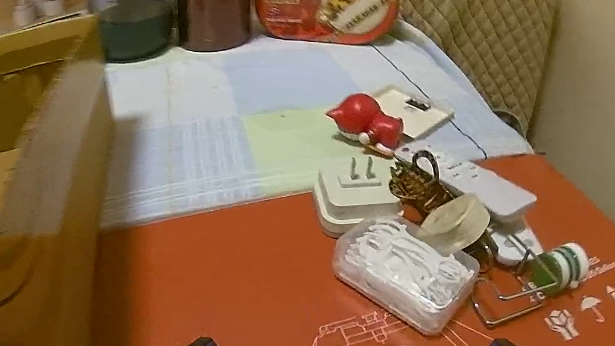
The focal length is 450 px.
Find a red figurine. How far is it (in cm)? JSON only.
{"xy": [360, 118], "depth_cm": 40.2}
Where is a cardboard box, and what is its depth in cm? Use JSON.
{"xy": [0, 131], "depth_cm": 34.7}
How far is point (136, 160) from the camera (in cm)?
37.5
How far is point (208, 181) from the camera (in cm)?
36.2
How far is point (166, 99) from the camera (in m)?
0.461
